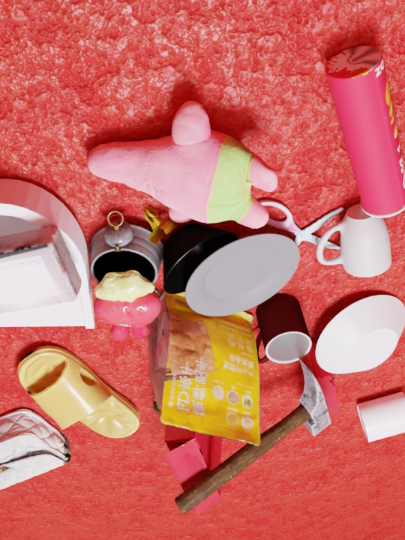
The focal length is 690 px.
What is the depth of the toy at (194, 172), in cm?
85.6
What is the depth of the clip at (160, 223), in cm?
92.9
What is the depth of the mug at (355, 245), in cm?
99.0
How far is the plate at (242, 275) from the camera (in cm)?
99.8
